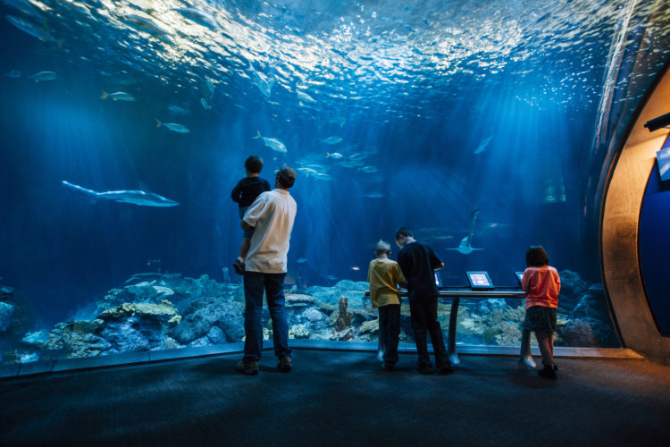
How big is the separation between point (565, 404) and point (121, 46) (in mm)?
14926

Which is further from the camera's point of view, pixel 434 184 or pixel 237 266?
pixel 434 184

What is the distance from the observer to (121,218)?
20.3m

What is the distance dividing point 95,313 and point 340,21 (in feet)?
58.9

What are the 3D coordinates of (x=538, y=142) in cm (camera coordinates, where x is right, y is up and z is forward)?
(1476, 587, 1952)

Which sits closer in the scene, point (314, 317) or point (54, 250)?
point (314, 317)

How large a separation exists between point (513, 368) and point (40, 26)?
15.8 metres

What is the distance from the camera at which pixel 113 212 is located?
826 inches

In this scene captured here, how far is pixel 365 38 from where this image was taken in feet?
29.5

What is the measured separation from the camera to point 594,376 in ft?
8.91

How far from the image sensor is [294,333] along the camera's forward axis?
25.4 ft

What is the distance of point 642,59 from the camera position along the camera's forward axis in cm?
356

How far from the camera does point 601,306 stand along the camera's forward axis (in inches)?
269

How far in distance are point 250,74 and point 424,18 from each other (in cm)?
746

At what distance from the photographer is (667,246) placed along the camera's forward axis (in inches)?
136

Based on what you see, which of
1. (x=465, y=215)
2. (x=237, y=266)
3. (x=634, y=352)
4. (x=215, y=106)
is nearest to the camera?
(x=237, y=266)

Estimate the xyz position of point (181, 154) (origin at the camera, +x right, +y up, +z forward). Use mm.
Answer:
(-11108, 5020, 19484)

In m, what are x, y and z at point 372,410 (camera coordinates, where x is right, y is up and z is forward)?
(0.25, -1.25, 1.79)

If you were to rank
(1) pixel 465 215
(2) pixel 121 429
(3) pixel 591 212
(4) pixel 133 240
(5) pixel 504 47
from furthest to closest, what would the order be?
(1) pixel 465 215
(4) pixel 133 240
(5) pixel 504 47
(3) pixel 591 212
(2) pixel 121 429

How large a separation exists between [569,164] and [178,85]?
25591mm

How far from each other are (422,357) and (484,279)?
119cm

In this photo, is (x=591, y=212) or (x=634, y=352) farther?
(x=591, y=212)

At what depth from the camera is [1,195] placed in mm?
14930
